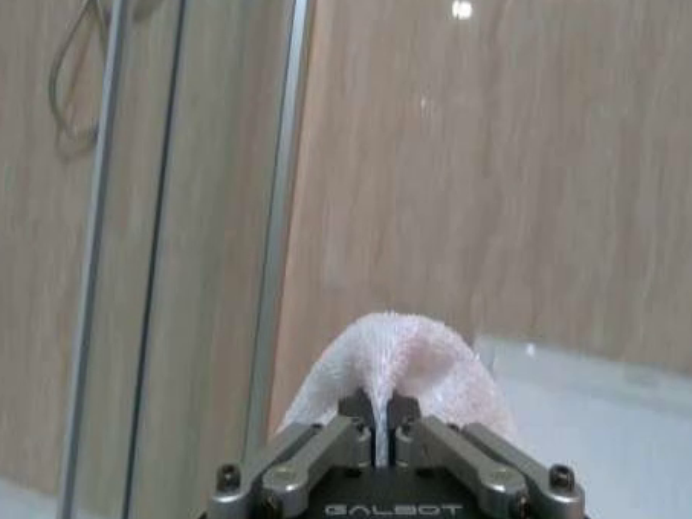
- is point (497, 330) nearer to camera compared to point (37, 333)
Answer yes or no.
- Yes.
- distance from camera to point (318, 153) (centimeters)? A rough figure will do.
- 95 centimeters.
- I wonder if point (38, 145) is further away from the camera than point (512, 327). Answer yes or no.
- Yes.
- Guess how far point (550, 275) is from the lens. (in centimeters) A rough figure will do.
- 87 centimeters.
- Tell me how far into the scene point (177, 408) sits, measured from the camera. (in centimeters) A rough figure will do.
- 66 centimeters.
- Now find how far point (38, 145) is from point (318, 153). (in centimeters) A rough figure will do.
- 61 centimeters.
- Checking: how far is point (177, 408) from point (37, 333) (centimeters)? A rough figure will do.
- 57 centimeters.
